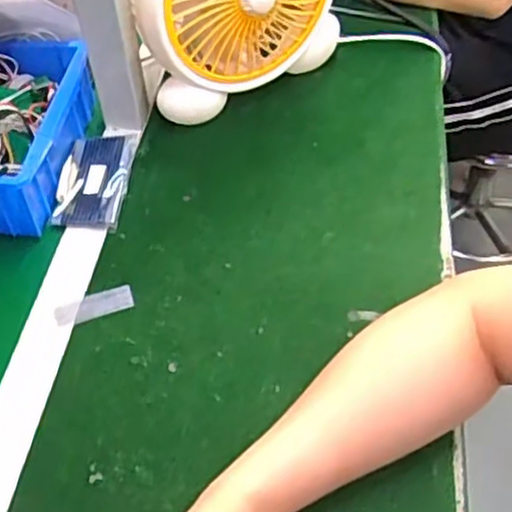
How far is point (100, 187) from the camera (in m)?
0.678
